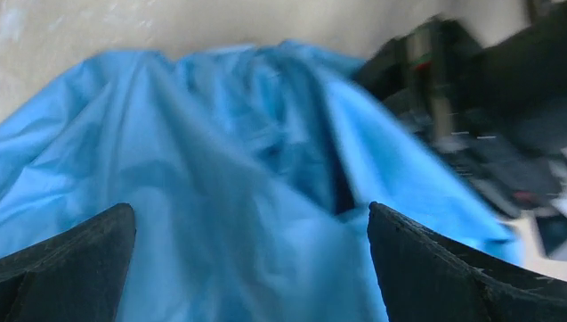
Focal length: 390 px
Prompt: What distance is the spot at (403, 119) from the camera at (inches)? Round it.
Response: 7 inches

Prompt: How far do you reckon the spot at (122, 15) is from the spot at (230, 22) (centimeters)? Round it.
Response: 6 centimeters

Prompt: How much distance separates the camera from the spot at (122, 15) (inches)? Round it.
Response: 7 inches

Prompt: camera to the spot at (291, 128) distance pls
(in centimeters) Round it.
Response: 18 centimeters

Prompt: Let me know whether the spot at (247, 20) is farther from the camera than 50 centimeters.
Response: Nope

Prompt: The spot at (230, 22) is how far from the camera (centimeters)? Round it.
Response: 21 centimeters

